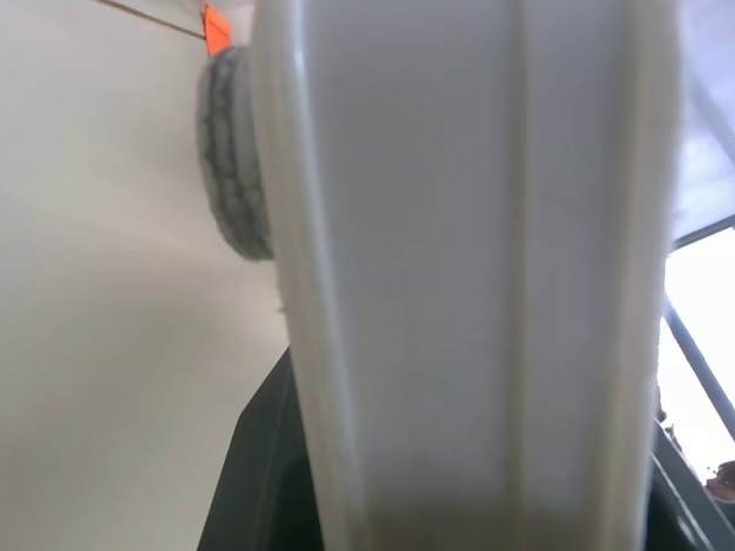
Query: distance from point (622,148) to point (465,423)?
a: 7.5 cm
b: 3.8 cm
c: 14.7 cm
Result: b
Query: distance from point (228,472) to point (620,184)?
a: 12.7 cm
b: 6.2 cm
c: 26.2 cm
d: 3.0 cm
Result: b
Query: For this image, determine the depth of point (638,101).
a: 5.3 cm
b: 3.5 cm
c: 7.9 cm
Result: a
